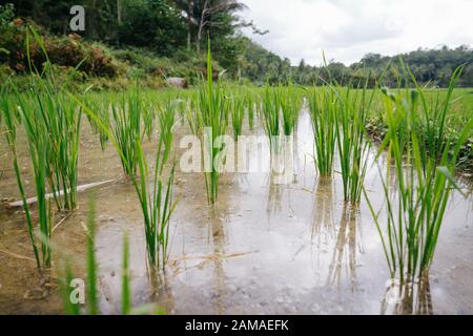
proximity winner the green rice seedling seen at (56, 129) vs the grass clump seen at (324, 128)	The green rice seedling
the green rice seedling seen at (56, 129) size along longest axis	0.487 metres
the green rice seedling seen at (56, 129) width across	0.107 metres
